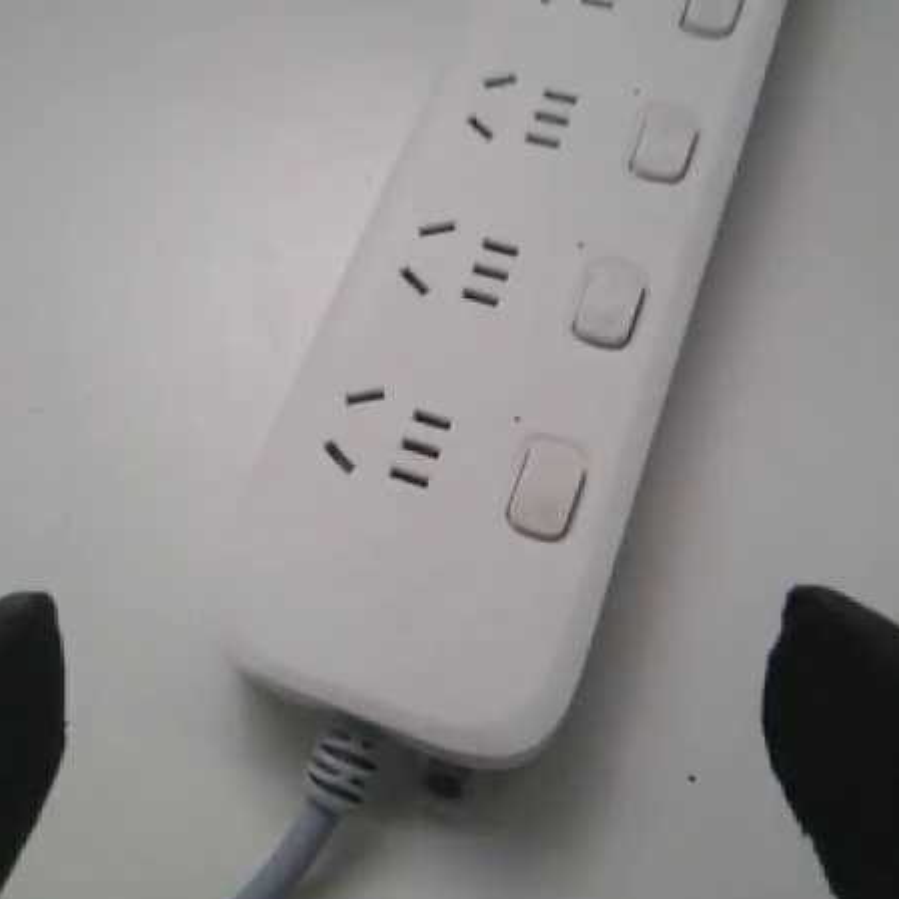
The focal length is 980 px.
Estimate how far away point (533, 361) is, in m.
0.194
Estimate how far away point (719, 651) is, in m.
0.204
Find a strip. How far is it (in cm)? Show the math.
Position in the image: (515, 361)
Opposite edges: (276, 419), (625, 525)
Size in the image = √((625 − 276)² + (525 − 419)²) = 365 px
Real size ≈ 7.0 cm
Depth = focal length × real size / size in the image = 980 × 7.0 / 365 = 18.8 cm
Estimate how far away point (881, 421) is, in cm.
22.1
